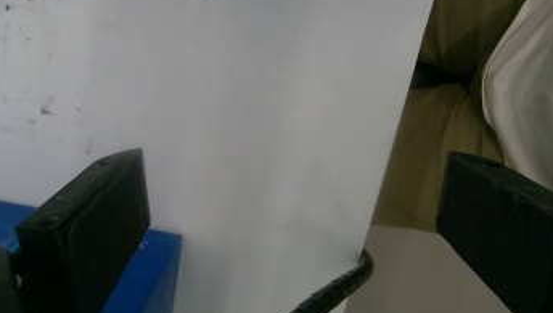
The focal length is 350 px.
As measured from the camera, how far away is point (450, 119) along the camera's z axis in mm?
377

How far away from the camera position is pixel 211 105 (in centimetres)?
25.4

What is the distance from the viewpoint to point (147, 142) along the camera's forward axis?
25.6 centimetres

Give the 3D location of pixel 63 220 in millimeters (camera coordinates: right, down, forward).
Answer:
(-38, 11, 60)

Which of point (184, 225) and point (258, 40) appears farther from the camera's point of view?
point (184, 225)

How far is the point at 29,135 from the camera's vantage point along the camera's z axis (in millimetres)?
250

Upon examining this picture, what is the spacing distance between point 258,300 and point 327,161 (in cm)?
12.7

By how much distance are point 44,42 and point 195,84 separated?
0.370 ft

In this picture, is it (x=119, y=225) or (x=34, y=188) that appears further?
(x=34, y=188)

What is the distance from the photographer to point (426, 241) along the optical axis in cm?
74.5

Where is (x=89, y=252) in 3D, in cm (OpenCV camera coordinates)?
(-3.6, 1.9, 6.6)

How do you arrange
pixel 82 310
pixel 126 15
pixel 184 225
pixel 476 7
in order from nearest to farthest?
1. pixel 82 310
2. pixel 126 15
3. pixel 184 225
4. pixel 476 7

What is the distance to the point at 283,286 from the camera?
28.5 cm

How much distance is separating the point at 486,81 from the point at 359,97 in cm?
16.9

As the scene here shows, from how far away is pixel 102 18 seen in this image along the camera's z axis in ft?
0.780

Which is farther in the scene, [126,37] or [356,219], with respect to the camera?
[356,219]

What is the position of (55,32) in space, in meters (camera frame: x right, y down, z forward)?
(-0.159, -0.089, 0.238)

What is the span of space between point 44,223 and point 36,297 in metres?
0.014

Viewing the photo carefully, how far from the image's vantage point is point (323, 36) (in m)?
0.250

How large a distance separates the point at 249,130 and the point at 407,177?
0.667 feet

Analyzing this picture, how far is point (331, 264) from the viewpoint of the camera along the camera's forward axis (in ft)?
0.930

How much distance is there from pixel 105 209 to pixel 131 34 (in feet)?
0.681

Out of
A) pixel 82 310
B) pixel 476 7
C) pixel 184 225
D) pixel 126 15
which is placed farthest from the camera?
pixel 476 7
